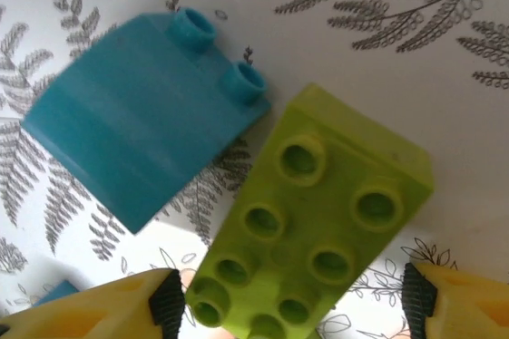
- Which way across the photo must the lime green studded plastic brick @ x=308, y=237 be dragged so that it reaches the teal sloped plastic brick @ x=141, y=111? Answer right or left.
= left
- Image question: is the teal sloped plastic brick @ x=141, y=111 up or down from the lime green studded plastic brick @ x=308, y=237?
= up
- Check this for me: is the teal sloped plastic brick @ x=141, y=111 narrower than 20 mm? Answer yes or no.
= no
